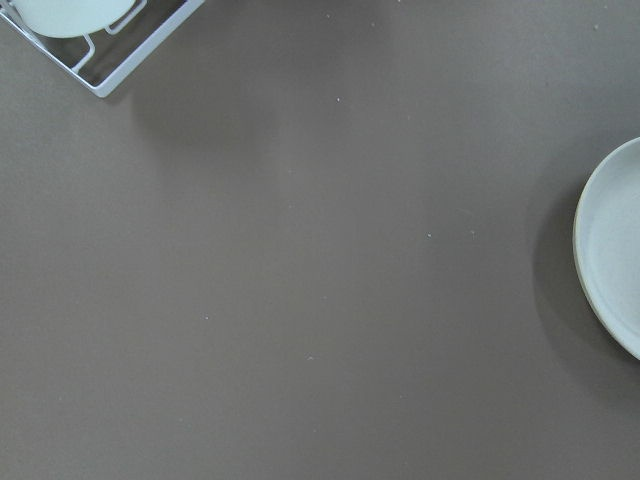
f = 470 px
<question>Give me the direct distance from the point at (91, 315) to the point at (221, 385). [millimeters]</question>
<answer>106 mm.</answer>
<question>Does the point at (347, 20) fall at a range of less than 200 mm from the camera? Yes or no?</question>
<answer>No.</answer>
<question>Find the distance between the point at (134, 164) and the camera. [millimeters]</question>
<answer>357 mm.</answer>
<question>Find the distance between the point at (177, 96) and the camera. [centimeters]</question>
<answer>37.0 cm.</answer>
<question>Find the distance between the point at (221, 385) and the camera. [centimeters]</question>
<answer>33.3 cm.</answer>
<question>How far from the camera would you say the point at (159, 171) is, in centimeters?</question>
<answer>35.8 cm.</answer>
